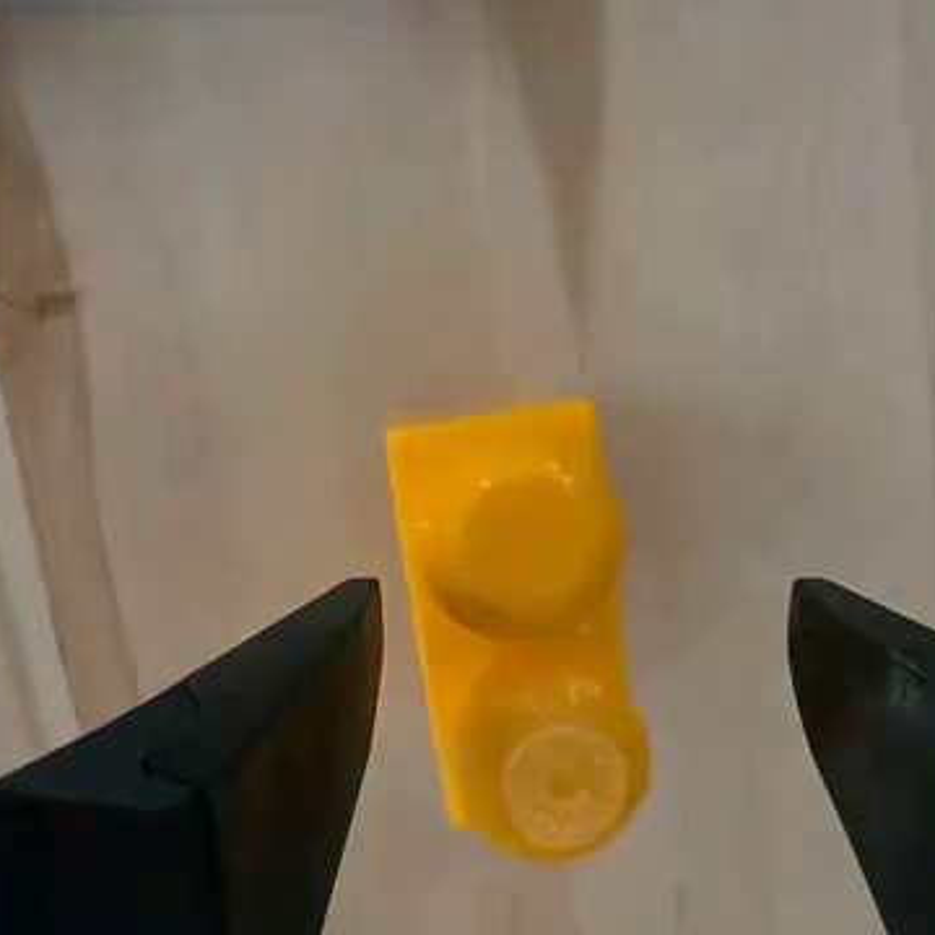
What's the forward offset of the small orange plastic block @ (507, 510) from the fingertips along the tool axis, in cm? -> In the pointing direction, the distance still to close between the jaws and the small orange plastic block @ (507, 510) is 0.7cm.
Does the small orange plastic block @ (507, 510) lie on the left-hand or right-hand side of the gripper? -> Relative to the gripper, the small orange plastic block @ (507, 510) is on the left.
